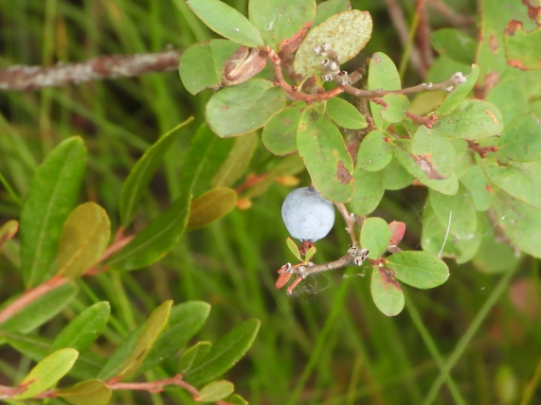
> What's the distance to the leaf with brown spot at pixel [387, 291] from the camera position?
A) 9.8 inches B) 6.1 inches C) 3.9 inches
B
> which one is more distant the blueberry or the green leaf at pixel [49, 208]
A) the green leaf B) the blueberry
A
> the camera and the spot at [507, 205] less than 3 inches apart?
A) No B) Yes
A
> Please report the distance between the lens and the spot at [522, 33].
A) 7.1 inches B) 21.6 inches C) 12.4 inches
A
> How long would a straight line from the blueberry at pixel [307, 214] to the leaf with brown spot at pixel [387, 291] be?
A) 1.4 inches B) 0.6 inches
B
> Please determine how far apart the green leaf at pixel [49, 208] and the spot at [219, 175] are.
1.2 inches
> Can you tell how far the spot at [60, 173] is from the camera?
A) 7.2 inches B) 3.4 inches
A
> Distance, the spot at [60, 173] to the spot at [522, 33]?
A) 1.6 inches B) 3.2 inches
B
